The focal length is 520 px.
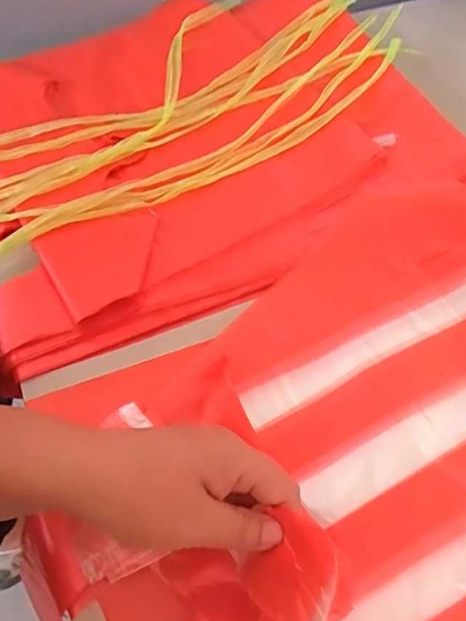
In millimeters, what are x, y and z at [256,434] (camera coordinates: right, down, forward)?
(17, 90, 373)

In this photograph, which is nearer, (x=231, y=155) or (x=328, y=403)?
(x=328, y=403)

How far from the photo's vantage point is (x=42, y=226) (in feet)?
1.490

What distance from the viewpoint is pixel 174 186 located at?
498 mm

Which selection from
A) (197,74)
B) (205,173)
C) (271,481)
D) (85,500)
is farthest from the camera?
(197,74)

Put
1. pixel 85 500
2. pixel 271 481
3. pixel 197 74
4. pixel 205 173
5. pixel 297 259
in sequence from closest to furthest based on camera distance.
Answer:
pixel 85 500 → pixel 271 481 → pixel 297 259 → pixel 205 173 → pixel 197 74

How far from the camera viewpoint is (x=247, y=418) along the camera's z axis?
37.7cm

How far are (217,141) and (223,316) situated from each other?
7.70 inches

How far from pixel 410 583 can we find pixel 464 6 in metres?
0.754

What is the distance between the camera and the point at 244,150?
20.83 inches

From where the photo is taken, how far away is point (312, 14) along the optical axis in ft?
1.991

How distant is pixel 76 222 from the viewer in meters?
0.467

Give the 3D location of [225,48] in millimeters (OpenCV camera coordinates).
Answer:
(-9, -306, 608)

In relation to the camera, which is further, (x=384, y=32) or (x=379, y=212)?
(x=384, y=32)

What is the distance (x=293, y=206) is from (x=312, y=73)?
169mm

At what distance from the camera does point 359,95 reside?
55.2cm

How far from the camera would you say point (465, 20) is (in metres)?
0.744

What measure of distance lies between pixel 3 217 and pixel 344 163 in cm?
33.0

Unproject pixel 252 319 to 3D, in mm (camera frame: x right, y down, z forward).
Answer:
(16, 8, 429)

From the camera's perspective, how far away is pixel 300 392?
39.1cm

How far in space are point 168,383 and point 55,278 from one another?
0.155m

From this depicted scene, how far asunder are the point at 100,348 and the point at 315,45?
440 mm

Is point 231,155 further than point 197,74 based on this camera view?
No
